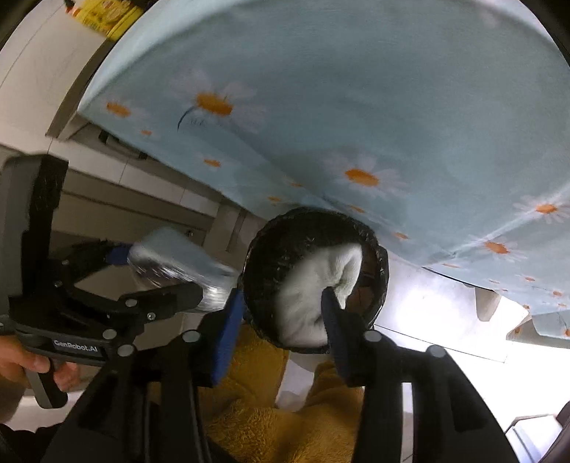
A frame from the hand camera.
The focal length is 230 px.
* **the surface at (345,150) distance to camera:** 111 millimeters.
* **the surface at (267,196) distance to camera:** 354 millimeters.
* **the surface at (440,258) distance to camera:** 252 millimeters.
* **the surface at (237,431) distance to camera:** 162 millimeters.
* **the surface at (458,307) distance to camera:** 656 millimeters.
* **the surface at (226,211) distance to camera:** 1090 millimeters.
